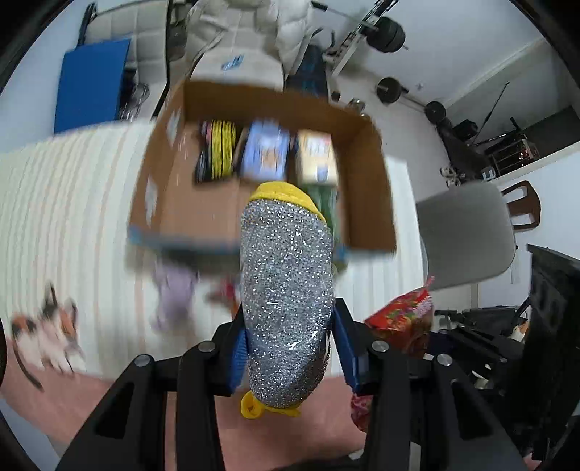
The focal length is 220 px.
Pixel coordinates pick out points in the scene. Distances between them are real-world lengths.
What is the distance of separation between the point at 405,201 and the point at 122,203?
1.820ft

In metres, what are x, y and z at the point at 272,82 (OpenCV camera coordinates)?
(-0.067, -0.668, 0.759)

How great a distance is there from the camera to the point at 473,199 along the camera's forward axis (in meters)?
0.564

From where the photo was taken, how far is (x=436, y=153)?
169.9 cm

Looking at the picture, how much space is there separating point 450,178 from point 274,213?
2270 millimetres

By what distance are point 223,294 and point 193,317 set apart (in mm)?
57

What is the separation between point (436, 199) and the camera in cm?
69.0

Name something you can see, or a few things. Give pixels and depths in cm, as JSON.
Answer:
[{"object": "open cardboard box", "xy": [377, 181], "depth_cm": 30.0}]

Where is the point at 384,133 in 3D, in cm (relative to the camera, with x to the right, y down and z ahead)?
(73.4, -84.4, 146.5)

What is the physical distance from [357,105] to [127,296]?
1665 mm

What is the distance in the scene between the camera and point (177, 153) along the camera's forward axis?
1.039 feet

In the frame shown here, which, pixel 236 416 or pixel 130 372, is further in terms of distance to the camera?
pixel 236 416

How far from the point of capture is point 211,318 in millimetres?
294

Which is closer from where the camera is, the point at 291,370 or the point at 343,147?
the point at 291,370

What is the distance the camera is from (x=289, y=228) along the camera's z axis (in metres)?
0.098

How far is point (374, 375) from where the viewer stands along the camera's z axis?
6.3cm

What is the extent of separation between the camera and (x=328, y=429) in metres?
0.293

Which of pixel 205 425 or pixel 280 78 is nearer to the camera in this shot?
pixel 205 425
